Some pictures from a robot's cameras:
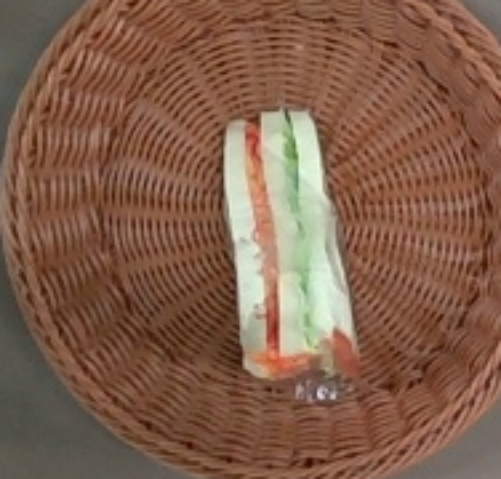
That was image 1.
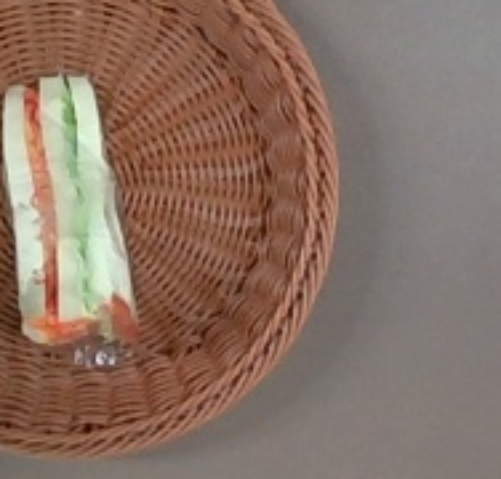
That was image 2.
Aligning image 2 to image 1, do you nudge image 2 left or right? right
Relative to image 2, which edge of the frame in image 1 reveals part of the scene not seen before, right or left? left
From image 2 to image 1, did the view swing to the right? no
